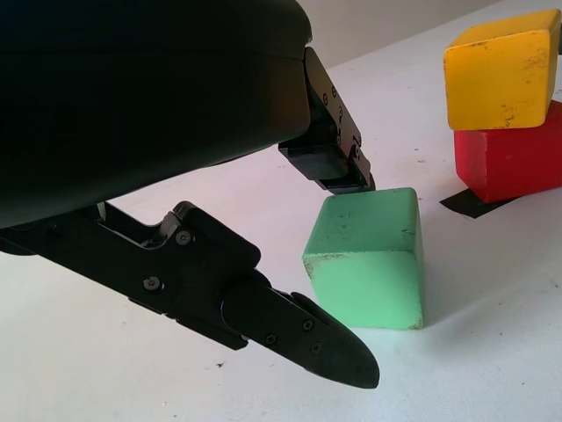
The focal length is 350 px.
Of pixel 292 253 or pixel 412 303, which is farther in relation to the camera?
pixel 292 253

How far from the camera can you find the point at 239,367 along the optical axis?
0.18m

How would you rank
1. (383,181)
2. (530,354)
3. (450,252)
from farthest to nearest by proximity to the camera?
(383,181) → (450,252) → (530,354)

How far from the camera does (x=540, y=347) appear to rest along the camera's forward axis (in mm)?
141

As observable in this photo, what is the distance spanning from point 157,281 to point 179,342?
0.459ft

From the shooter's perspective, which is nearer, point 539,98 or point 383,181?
point 539,98

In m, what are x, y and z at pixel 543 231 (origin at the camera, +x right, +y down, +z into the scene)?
(0.145, 0.013, 0.188)

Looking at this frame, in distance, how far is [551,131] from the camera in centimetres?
18.7

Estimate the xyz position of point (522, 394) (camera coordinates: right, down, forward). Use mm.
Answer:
(92, 71, 130)

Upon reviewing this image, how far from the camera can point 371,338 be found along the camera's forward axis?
0.17m

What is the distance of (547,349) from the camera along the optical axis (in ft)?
0.46

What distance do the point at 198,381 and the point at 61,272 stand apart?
21.0cm

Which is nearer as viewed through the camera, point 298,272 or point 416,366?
point 416,366

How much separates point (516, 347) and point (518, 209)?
0.10 metres

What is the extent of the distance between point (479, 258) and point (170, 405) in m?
0.18

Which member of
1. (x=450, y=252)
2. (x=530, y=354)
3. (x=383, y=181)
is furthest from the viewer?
(x=383, y=181)

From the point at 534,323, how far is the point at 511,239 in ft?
0.18

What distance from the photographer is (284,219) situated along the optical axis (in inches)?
10.80

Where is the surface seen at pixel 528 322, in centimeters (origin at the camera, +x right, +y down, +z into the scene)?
(11.0, 5.1, 15.1)

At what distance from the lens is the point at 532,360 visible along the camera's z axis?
13.8 centimetres

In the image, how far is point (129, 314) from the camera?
23.6 centimetres

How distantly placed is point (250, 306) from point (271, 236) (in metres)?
0.17

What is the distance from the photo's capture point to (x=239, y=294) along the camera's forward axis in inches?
3.48
